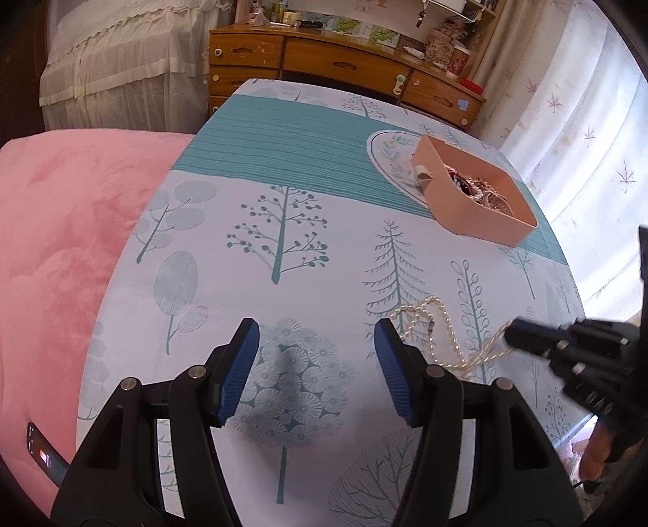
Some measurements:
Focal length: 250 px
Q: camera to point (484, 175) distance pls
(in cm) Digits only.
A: 32.0
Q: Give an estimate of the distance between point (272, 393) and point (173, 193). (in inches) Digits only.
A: 7.9
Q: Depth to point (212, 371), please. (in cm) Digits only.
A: 7.8
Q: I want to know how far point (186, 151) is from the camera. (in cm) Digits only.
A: 24.9
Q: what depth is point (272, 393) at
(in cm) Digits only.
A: 13.9
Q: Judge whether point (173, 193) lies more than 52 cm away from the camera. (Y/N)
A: N
